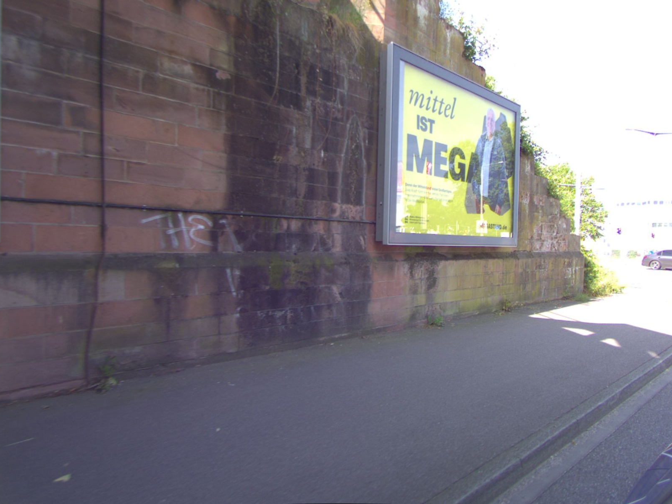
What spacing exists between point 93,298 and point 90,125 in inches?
59.8

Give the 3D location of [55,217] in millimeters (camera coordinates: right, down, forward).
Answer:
(-2464, -293, 3689)

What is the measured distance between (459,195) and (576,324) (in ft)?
9.98

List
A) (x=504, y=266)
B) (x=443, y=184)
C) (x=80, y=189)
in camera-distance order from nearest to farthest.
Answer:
(x=80, y=189), (x=443, y=184), (x=504, y=266)

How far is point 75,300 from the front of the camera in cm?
373

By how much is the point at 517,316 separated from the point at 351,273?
13.1 ft

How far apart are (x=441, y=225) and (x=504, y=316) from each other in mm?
2358

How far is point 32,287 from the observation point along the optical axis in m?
3.55

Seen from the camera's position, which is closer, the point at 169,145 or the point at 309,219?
the point at 169,145

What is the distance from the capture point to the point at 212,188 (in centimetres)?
461

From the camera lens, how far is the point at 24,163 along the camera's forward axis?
3538 mm

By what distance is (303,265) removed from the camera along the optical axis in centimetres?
533

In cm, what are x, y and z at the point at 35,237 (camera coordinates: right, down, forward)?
(-257, -12, 360)

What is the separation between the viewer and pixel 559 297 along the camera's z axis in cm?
1038

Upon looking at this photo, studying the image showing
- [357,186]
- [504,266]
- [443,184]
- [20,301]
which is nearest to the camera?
[20,301]

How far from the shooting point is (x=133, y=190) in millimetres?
4100

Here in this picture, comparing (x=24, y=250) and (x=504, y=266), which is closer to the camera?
(x=24, y=250)

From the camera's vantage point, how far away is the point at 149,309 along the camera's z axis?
13.6 feet

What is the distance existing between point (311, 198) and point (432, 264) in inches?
105

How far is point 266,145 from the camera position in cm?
503

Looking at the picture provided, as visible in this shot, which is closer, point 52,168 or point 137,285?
point 52,168

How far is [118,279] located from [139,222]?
1.83ft

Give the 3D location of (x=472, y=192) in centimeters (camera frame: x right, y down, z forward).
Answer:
(245, -103, 744)
